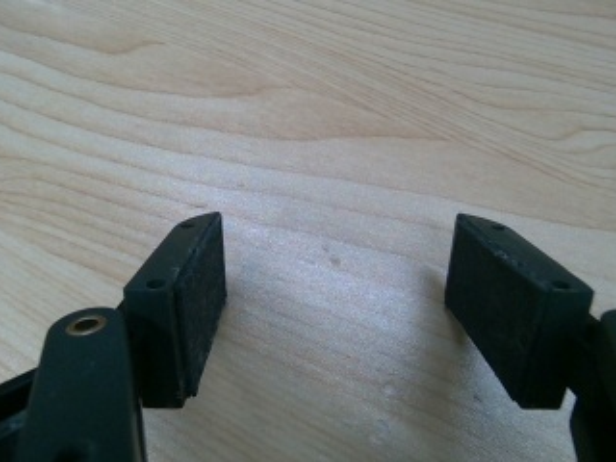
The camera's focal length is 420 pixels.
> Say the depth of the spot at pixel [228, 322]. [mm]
111 mm
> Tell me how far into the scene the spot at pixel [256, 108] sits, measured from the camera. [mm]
145 mm
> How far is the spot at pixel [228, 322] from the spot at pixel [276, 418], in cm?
2.7 cm
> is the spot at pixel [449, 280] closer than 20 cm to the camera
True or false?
True
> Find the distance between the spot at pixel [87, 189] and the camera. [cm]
13.0 cm
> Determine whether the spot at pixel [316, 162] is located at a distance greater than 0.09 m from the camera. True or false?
True
